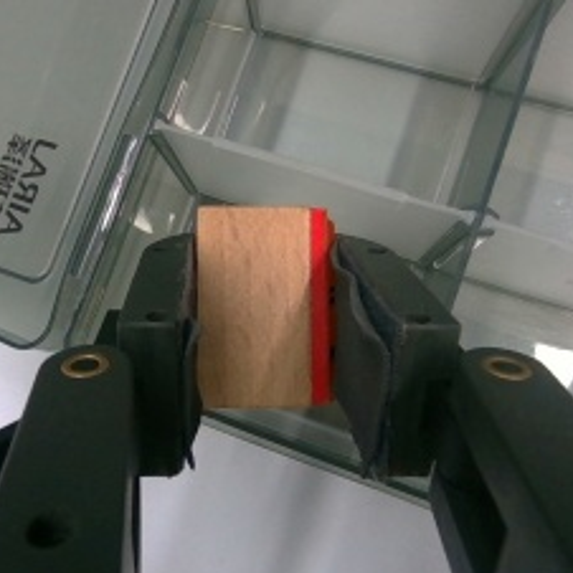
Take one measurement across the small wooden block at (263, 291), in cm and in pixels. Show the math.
Actual size: about 3.2 cm
Edge pixels: (263, 209), (263, 406)
Size in pixels = 406 - 209 = 197 px
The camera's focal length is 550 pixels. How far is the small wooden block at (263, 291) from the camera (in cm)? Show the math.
Depth = focal length * actual size / size in pixels = 550 * 3.2 / 197 = 8.9 cm
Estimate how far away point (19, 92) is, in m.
0.15
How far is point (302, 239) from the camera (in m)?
0.09
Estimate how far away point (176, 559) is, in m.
0.14
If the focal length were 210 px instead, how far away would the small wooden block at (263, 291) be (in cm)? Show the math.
Depth = focal length * actual size / size in pixels = 210 * 3.2 / 197 = 3.4 cm
